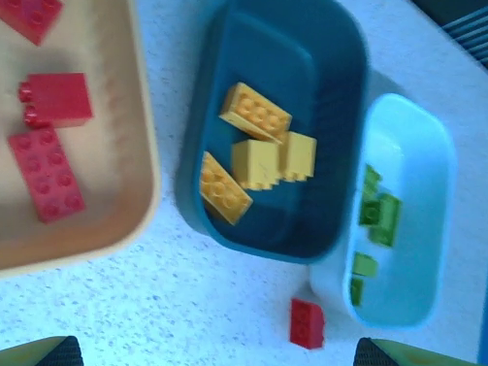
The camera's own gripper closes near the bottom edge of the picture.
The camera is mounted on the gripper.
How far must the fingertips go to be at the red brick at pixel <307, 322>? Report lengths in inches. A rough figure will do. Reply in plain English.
The separation between the fingertips and the red brick at pixel <307, 322> measures 13 in.

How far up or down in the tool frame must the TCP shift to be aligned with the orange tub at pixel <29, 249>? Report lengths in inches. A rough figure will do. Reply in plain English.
In gripper coordinates, the vertical correction needed to align with the orange tub at pixel <29, 249> is 3 in down.

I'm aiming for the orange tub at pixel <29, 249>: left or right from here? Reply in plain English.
Relative to the gripper, the orange tub at pixel <29, 249> is on the left.

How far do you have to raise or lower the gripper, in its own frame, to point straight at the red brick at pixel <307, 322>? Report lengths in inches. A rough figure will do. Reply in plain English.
The up/down move of the end effector in its own frame that lines it up with the red brick at pixel <307, 322> is 8 in down.

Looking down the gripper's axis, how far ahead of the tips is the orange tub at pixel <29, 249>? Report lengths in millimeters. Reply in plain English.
Ignoring sideways offset, the orange tub at pixel <29, 249> is ahead of the fingertips along the approach axis by 157 mm.

